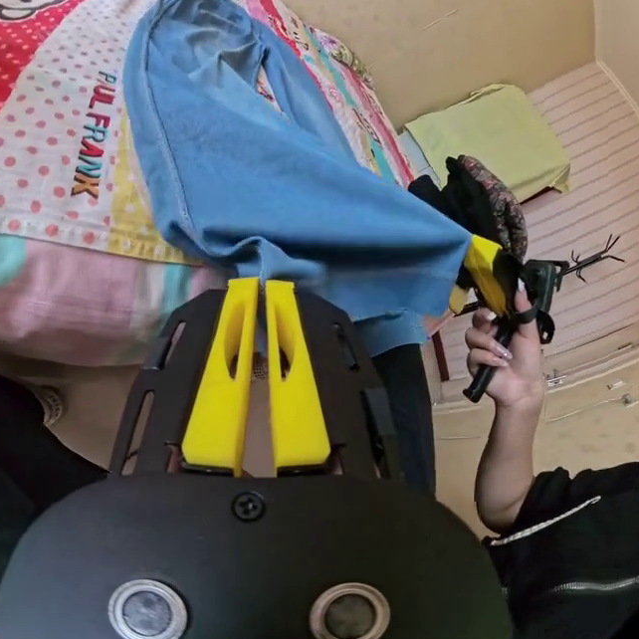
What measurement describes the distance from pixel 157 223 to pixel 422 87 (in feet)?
9.693

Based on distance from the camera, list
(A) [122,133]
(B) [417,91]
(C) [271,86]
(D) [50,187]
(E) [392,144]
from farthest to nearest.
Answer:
(B) [417,91]
(E) [392,144]
(C) [271,86]
(A) [122,133]
(D) [50,187]

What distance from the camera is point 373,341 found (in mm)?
692

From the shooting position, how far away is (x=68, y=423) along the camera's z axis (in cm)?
60.2

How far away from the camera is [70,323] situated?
0.198 m

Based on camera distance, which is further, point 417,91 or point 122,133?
point 417,91

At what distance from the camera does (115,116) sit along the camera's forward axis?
20.8 centimetres

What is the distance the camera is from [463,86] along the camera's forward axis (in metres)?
2.021

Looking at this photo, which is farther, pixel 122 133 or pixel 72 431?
pixel 72 431

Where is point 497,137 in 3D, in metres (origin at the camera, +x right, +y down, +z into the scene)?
(1.784, -1.608, 2.054)

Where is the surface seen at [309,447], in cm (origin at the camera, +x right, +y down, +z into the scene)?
(-0.2, 3.3, 6.9)

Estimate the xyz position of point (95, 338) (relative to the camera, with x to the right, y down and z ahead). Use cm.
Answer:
(-23.4, 2.7, 23.4)

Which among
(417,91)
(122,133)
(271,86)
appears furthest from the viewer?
(417,91)

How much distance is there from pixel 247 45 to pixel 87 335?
756 mm

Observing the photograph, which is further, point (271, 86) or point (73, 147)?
point (271, 86)

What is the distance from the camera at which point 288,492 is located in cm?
5.3

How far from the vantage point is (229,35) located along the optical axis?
1.433 ft

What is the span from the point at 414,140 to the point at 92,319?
3200 mm

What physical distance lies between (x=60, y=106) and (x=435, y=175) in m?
2.936

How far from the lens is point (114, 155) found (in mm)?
206

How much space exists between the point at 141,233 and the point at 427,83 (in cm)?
297.1

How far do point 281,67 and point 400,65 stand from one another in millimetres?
2000

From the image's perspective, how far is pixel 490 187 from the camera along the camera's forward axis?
80.7 centimetres
